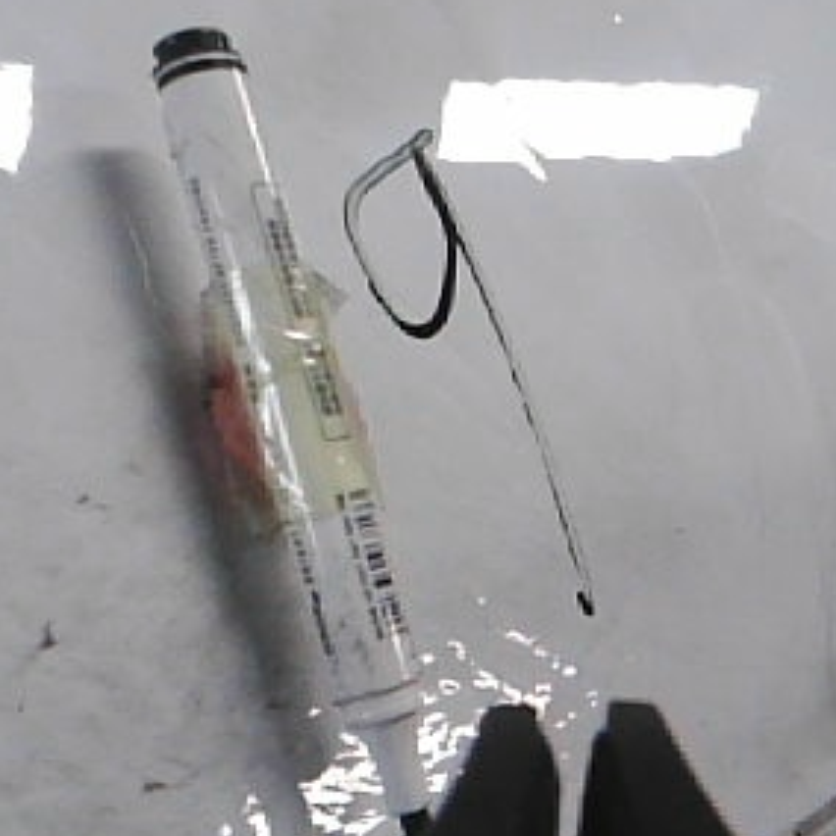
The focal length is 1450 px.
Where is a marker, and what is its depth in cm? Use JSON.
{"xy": [287, 410], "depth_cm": 23.1}
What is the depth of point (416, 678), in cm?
23.4
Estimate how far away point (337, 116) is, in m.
0.29
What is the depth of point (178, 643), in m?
0.22
